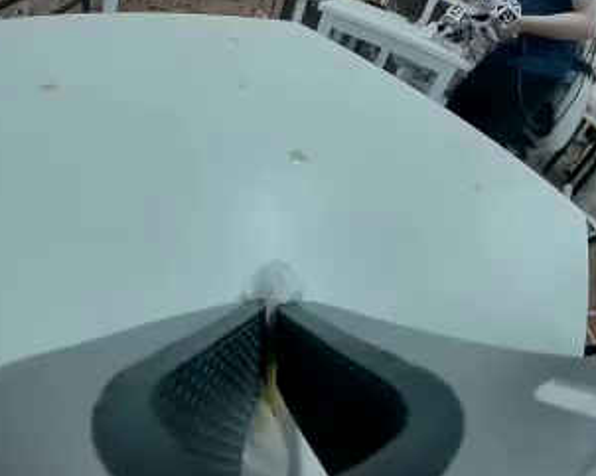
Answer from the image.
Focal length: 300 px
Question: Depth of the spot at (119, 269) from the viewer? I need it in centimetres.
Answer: 11.7

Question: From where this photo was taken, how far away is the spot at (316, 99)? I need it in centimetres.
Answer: 28.3

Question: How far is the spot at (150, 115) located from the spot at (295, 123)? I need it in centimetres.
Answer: 11.7

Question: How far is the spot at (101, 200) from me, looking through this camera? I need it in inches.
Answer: 5.2

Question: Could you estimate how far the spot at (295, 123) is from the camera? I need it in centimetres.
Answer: 23.6

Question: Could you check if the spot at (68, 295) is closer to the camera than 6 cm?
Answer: no

